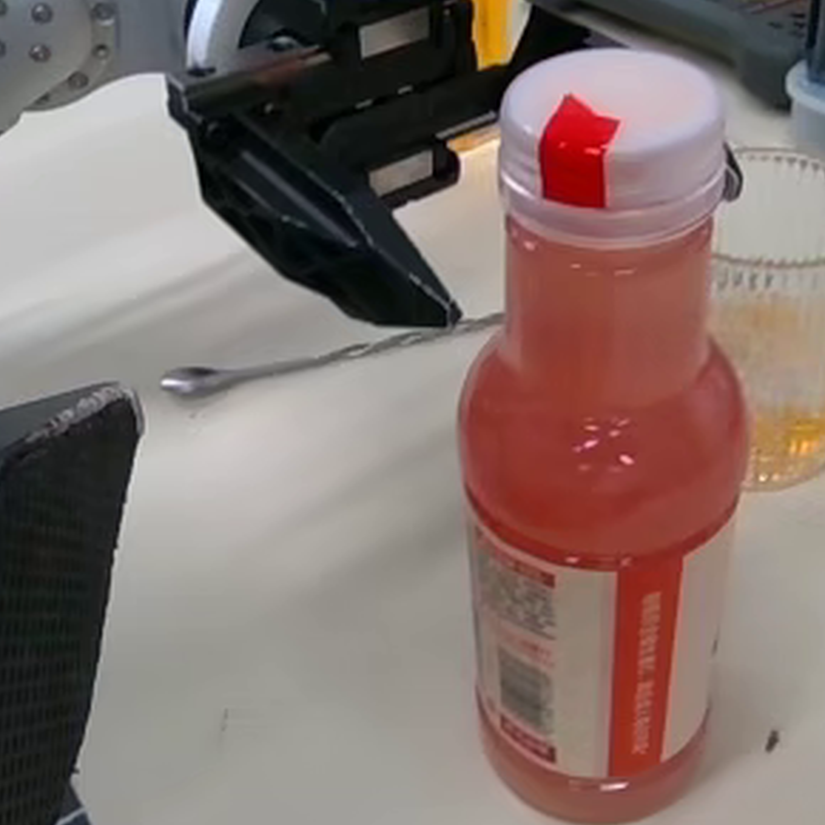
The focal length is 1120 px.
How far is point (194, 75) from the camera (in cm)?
30.0
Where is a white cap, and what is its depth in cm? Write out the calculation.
Position in the image: (610, 132)
Endpoints: (502, 147), (724, 147)
Apparent span = 724 - 502 = 222 px
Physical span ~ 3.6 cm
Depth = focal length * physical span / apparent span = 1120 * 3.6 / 222 = 18.2 cm
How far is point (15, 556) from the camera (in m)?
0.07
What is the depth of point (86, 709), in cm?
8.8
